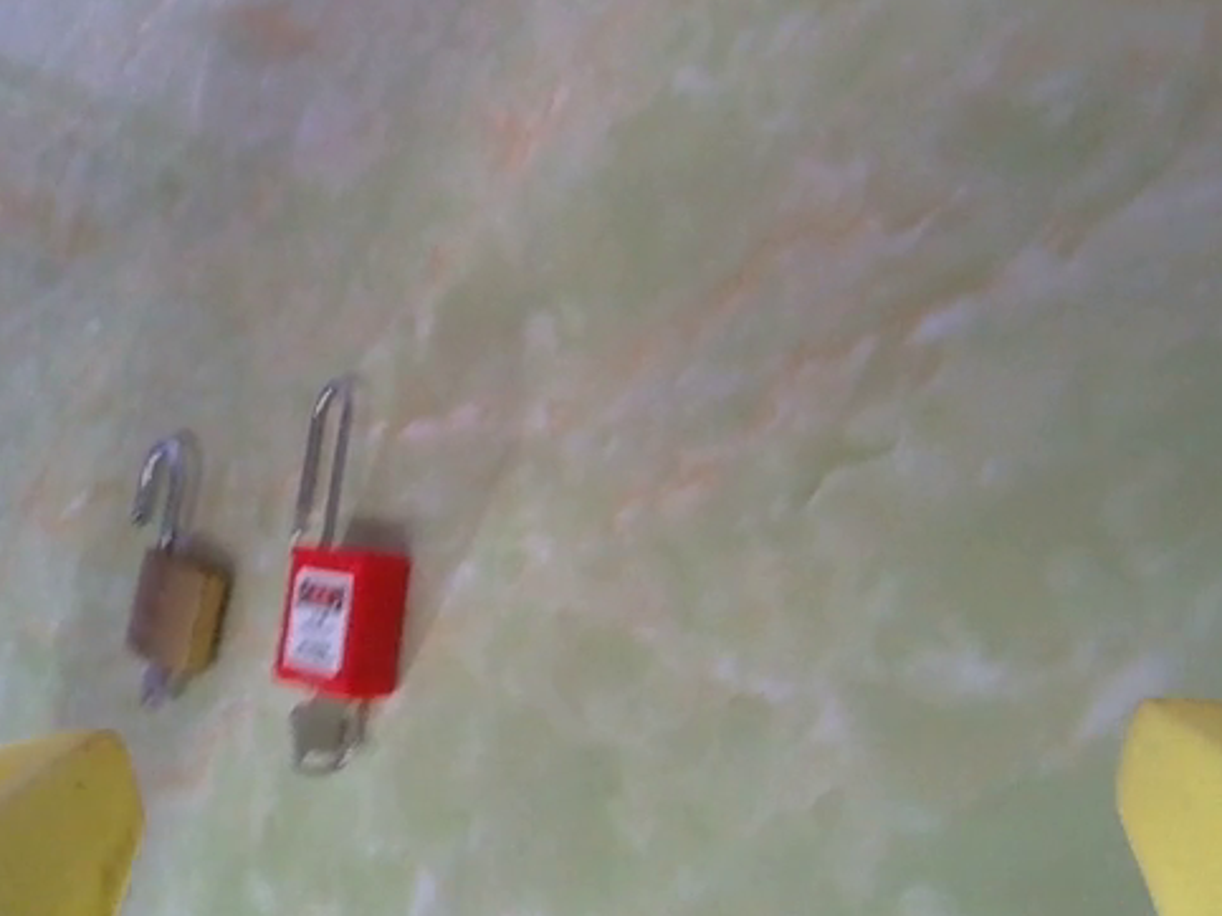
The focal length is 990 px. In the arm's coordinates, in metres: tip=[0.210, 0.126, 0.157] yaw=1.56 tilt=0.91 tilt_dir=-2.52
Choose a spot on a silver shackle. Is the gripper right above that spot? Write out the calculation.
Silver shackle: at (325, 451)
Where the gripper would land: (1047, 684)
Offset right in the image: about -0.238 m
Offset up in the image: about 0.079 m
Image right, in the arm's axes = (cos(yaw), sin(yaw)) = (cos(1.56), sin(1.56)) = (0.011, 1.000)
Image up, in the arm's axes = (-sin(yaw), cos(yaw)) = (-1.000, 0.011)
Move = offset right * image right + offset up * image up = -0.238 * (0.011, 1.000) + 0.079 * (-1.000, 0.011) = (-0.082, -0.237) m
Target = tip + move = (0.210, 0.126) + (-0.082, -0.237) = (0.128, -0.111) m
Length of the move = sqrt((-0.082)^2 + (-0.237)^2) = 0.251 m
Lined up (within 0.02 m)? 0.251 >= 0.02, so no
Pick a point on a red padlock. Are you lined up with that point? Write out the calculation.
Red padlock: at (342, 618)
Where the gripper would land: (1047, 684)
Offset right in the image: about -0.200 m
Offset up in the image: about 0.019 m
Image right, in the arm's axes = (cos(yaw), sin(yaw)) = (cos(1.56), sin(1.56)) = (0.011, 1.000)
Image up, in the arm's axes = (-sin(yaw), cos(yaw)) = (-1.000, 0.011)
Move = offset right * image right + offset up * image up = -0.200 * (0.011, 1.000) + 0.019 * (-1.000, 0.011) = (-0.021, -0.200) m
Target = tip + move = (0.210, 0.126) + (-0.021, -0.200) = (0.189, -0.074) m
Length of the move = sqrt((-0.021)^2 + (-0.200)^2) = 0.201 m
Lined up (within 0.02 m)? 0.201 >= 0.02, so no
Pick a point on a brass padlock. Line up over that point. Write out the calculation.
Brass padlock: at (175, 613)
Where the gripper would land: (1047, 684)
Offset right in the image: about -0.303 m
Offset up in the image: about 0.024 m
Image right, in the arm's axes = (cos(yaw), sin(yaw)) = (cos(1.56), sin(1.56)) = (0.011, 1.000)
Image up, in the arm's axes = (-sin(yaw), cos(yaw)) = (-1.000, 0.011)
Move = offset right * image right + offset up * image up = -0.303 * (0.011, 1.000) + 0.024 * (-1.000, 0.011) = (-0.027, -0.303) m
Target = tip + move = (0.210, 0.126) + (-0.027, -0.303) = (0.183, -0.177) m
Length of the move = sqrt((-0.027)^2 + (-0.303)^2) = 0.304 m
Already lined up (within 0.02 m)? 0.304 >= 0.02, so no
